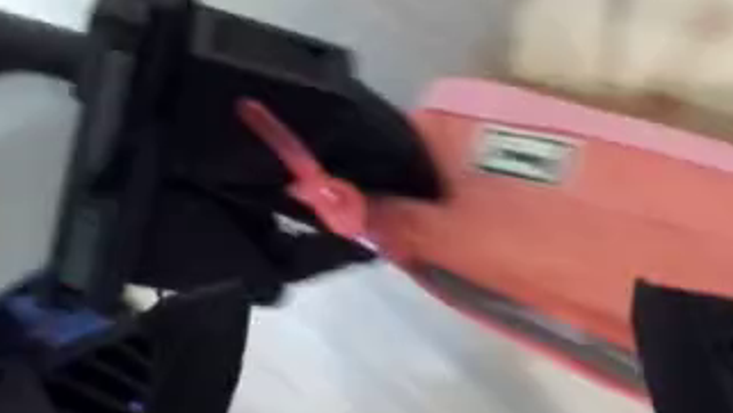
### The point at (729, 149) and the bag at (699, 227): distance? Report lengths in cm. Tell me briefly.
Around 4.0 cm.

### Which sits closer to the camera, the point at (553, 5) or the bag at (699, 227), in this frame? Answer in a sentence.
Pretty sure it's the bag at (699, 227).

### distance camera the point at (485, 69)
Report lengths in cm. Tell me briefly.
Roughly 34.3 cm.

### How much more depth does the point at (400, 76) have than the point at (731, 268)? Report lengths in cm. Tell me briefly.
Approximately 10.8 cm.

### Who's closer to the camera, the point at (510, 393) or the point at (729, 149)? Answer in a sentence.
The point at (729, 149) is in front.

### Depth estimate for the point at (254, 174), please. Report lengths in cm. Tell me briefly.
26.3 cm or so.

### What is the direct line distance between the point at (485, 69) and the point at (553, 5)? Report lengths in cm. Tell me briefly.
Somewhere around 3.9 cm.

